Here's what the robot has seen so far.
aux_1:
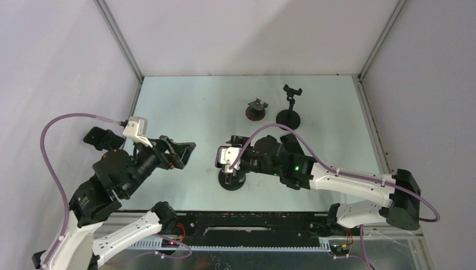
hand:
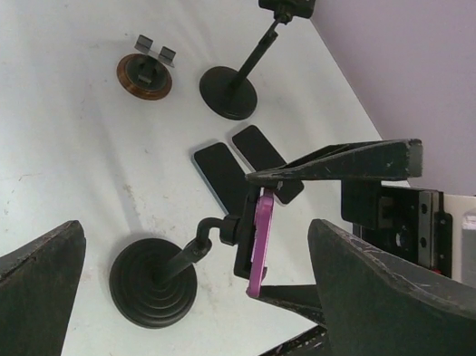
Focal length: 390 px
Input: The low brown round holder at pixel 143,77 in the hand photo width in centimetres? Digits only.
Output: 9.0
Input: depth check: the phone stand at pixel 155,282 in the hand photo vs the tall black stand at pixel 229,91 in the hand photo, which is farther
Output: tall black stand
